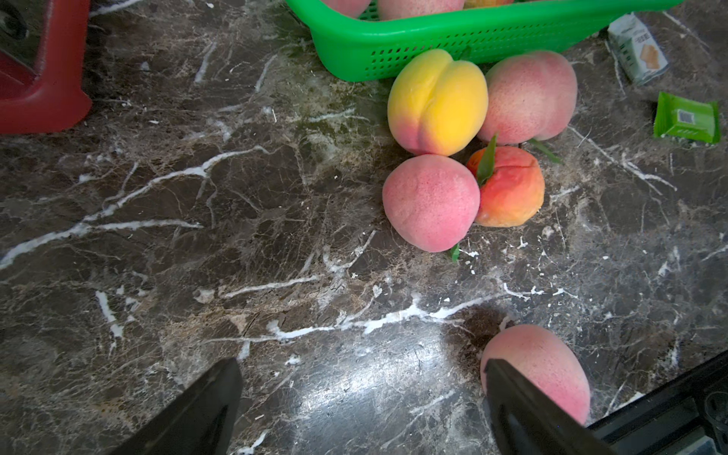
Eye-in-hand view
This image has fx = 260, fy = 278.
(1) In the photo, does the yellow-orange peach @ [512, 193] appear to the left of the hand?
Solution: nope
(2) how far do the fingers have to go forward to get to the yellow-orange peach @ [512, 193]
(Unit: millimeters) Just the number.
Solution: 133
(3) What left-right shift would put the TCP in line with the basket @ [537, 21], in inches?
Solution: 5.1 right
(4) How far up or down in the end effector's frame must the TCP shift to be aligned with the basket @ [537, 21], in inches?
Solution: 5.1 up
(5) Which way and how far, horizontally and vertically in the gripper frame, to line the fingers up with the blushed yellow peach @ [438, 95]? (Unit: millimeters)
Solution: 59 right, 83 up
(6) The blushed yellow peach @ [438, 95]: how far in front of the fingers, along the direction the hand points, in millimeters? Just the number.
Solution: 154
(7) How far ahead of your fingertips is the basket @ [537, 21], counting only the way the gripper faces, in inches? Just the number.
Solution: 6.7
